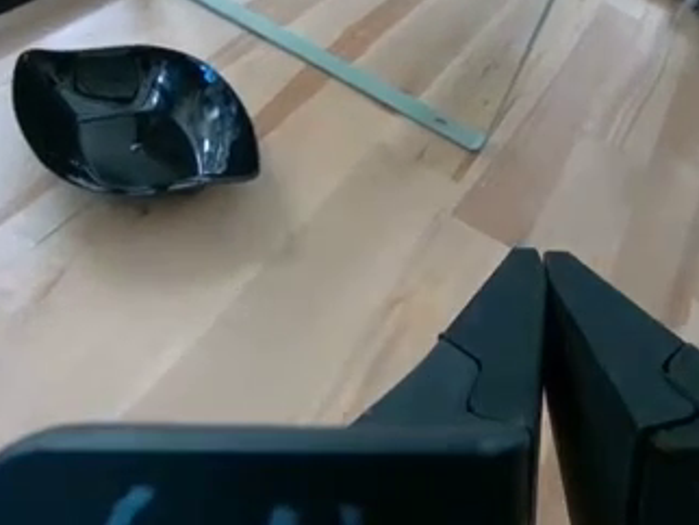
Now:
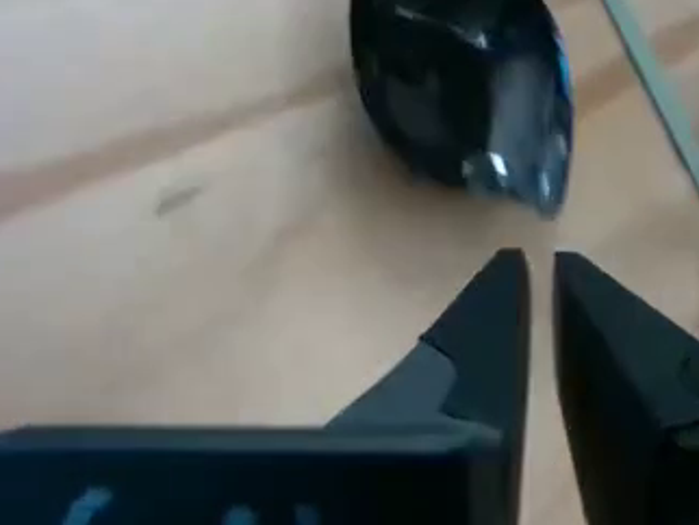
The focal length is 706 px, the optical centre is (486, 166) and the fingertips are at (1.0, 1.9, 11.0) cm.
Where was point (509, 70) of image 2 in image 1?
[183, 109]
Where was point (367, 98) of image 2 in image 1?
[76, 179]
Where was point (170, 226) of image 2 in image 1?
out of view
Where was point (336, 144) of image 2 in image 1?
[67, 216]
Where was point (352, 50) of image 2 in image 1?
[38, 157]
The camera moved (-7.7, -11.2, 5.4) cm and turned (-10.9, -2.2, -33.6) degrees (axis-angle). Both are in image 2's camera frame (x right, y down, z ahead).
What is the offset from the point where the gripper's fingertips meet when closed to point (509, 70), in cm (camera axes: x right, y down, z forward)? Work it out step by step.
Same point in image 1: (183, 109)
Lens distortion: small
Corrected for the turn = (183, 109) rotated by (10.9, 2.2, 33.6) degrees = (322, -181)
Shift in y = -181 - 70 = -251 px
Pixels from centre = -181 - 166 = -347 px
Depth = (focal length * move down - pixels from centre * move ahead) / shift = (706 * (-11.2) - (-347) * 5.4) / (-251) = (-7907.2 - (-1873.8)) / (-251) = -6033.4 / (-251) = 24.0 cm
Right of the camera = (x - centre x) * depth / focal length = (509 - 486) * 24.0 / 706 = 0.8 cm
Down from the camera = (y - centre y) * depth / focal length = (70 - 166) * 24.0 / 706 = -3.3 cm
From the fingertips = (right, down, depth) - fingertips = (0.8, -3.3, 24.0) - (1.0, 1.9, 11.0) = (-0.2, -5.2, 13.0) cm
Between the fingers? no
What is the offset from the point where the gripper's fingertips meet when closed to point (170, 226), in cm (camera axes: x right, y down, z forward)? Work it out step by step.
Same point in image 1: out of view, so can't triangulate
Estimated depth: about 17.8 cm
Right of the camera = (x - centre x) * depth / focal length = (170 - 486) * 17.8 / 706 = -8.0 cm
Down from the camera = (y - centre y) * depth / focal length = (226 - 166) * 17.8 / 706 = 1.5 cm
From the fingertips = (right, down, depth) - fingertips = (-8.0, 1.5, 17.8) - (1.0, 1.9, 11.0) = (-9.0, -0.4, 6.8) cm
Between the fingers? no
